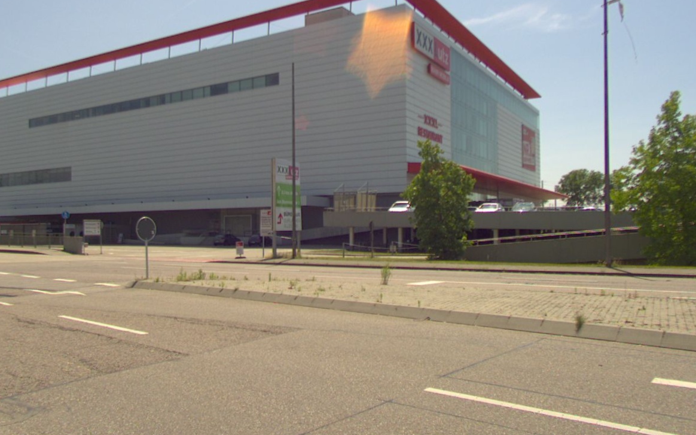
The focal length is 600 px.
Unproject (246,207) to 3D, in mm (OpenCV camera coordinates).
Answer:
(-12886, -1175, 74120)

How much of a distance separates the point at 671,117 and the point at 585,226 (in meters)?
15.8

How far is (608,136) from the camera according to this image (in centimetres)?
2598

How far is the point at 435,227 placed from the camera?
32.5 m

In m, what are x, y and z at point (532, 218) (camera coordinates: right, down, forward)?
(13.23, 0.06, 44.99)

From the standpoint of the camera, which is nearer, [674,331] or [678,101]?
[674,331]

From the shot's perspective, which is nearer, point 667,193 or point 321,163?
point 667,193

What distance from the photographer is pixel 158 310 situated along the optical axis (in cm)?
1237

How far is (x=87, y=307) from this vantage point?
43.5ft

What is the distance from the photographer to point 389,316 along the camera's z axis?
34.4 feet

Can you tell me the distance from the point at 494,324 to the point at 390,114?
62.7 m

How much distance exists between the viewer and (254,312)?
12064 millimetres

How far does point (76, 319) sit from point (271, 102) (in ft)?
229

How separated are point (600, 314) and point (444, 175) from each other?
2395cm

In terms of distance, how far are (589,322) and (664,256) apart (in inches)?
879

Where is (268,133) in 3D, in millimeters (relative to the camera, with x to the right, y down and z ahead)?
(-10753, -10838, 78887)

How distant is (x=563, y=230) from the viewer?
44.0 m

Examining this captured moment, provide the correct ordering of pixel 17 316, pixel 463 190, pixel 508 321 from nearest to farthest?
pixel 508 321, pixel 17 316, pixel 463 190

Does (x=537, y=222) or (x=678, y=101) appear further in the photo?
(x=537, y=222)

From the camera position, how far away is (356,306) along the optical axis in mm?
11503

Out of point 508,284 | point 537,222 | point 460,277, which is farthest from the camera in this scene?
point 537,222

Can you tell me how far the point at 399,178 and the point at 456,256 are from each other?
36.2 metres

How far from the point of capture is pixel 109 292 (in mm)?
17298
